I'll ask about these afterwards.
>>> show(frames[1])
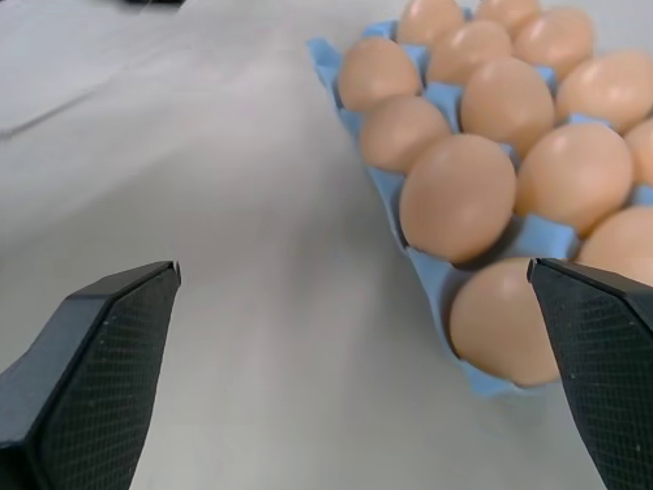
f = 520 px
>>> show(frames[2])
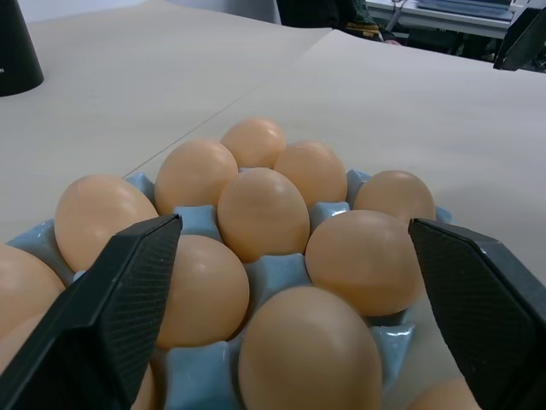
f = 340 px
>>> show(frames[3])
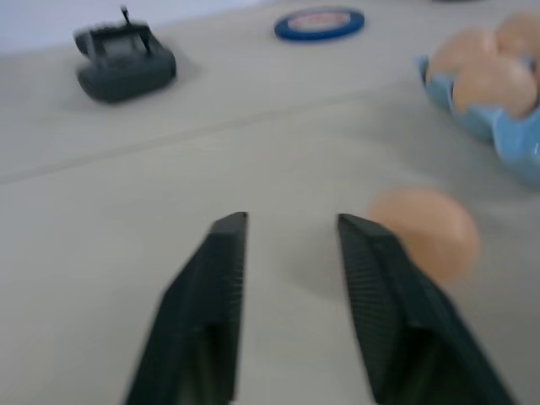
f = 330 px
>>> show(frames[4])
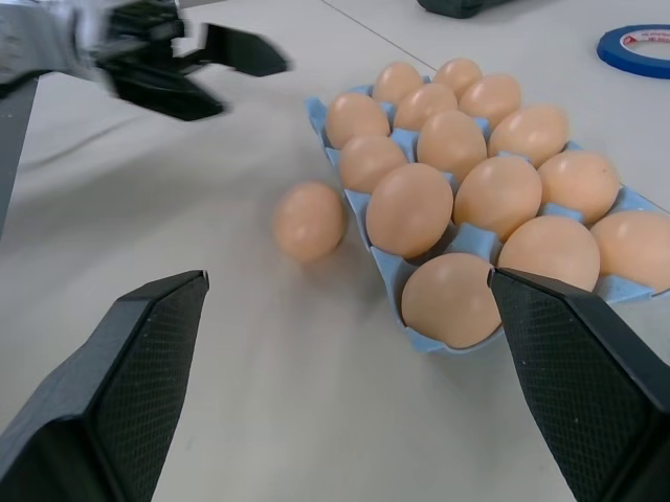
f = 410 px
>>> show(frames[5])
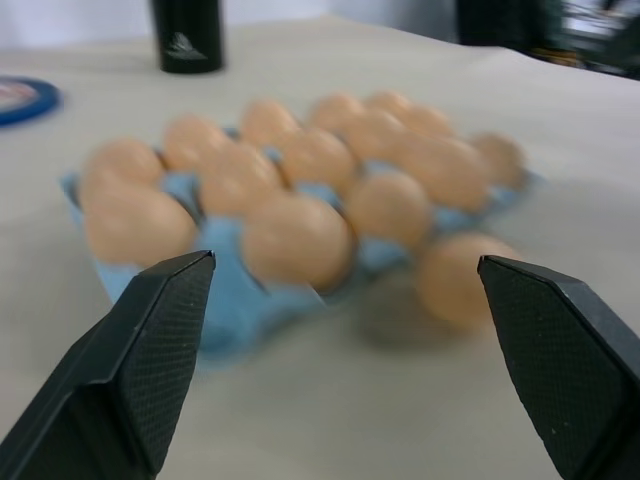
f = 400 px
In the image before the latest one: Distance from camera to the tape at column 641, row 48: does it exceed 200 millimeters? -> yes
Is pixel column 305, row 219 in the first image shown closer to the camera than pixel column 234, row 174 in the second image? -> no
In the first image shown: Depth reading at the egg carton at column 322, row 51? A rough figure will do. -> 285 millimeters
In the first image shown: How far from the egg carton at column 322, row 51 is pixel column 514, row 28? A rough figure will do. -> 101 millimeters
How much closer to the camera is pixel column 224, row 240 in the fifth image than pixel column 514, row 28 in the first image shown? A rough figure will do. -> 103 millimeters
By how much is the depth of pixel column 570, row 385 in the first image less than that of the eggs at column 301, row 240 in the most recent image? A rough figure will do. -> 61 millimeters
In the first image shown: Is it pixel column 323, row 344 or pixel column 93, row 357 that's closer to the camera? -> pixel column 93, row 357
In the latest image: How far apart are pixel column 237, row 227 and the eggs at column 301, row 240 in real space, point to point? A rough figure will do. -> 32 millimeters
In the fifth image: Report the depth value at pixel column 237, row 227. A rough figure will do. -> 165 millimeters
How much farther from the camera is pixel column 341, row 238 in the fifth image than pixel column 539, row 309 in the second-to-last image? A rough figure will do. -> 80 millimeters
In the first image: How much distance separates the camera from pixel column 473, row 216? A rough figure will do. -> 163 millimeters
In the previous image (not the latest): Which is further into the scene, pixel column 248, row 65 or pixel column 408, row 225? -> pixel column 248, row 65
